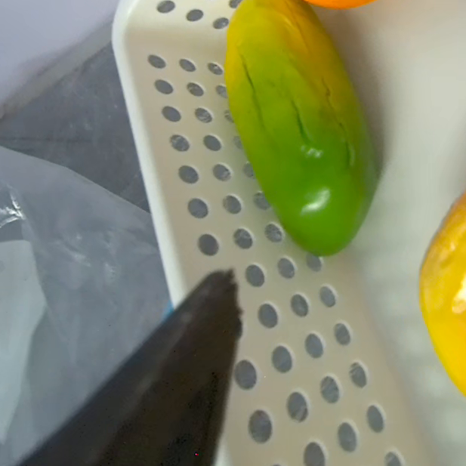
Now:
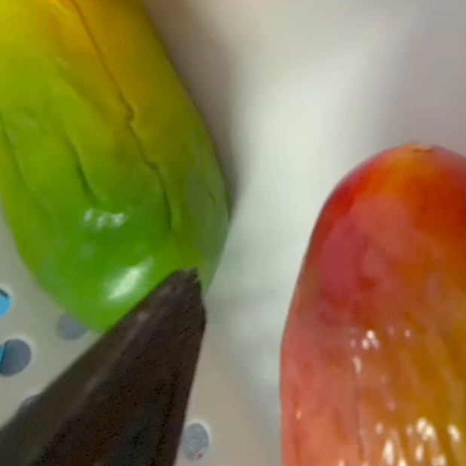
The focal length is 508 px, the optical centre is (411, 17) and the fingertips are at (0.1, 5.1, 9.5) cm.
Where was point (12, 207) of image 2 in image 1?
[254, 142]
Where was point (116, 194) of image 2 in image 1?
[319, 138]
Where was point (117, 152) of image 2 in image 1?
[321, 112]
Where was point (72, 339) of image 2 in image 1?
[275, 242]
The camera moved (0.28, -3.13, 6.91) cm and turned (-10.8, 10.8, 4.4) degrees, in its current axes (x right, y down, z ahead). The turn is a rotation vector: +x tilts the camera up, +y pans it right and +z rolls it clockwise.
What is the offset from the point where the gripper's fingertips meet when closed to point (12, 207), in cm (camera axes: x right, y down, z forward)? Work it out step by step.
In image 1: (254, 142)
Lens distortion: small
Without the rotation = (254, 142) rotated by (10.8, -10.8, -4.4) degrees = (155, 65)
Shift in x = 155 - 12 = 143 px
Pixels from centre = 155 - 411 = -256 px
Depth = (focal length × move right - pixels from centre × move ahead) / shift = (508 × 0.28 - (-256) × 6.91) / 143 = (142.24 - (-1768.96)) / 143 = 1911.2 / 143 = 13.4 cm
Right of the camera ≈ -10.6 cm
Down from the camera ≈ 4.7 cm
From the fingertips = (right, down, depth) - fingertips = (-10.6, 4.7, 13.4) - (0.1, 5.1, 9.5) = (-10.7, -0.4, 3.9) cm
Between the fingers? no
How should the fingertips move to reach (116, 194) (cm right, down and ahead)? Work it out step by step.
In image 1: (319, 138)
Lens distortion: small
Without the rotation = (319, 138) rotated by (10.8, -10.8, -4.4) degrees = (226, 54)
Shift in y = 54 - 194 = -140 px
Pixels from centre = 54 - 17 = 37 px
Depth = (focal length × move down - pixels from centre × move ahead) / shift = (508 × (-3.13) - 37 × 6.91) / (-140) = (-1590.04 - 255.67) / (-140) = -1845.71 / (-140) = 13.2 cm
Right of the camera ≈ -7.7 cm
Down from the camera ≈ 4.3 cm
From the fingertips = (right, down, depth) - fingertips = (-7.7, 4.3, 13.2) - (0.1, 5.1, 9.5) = (-7.8, -0.8, 3.7) cm
Between the fingers? no
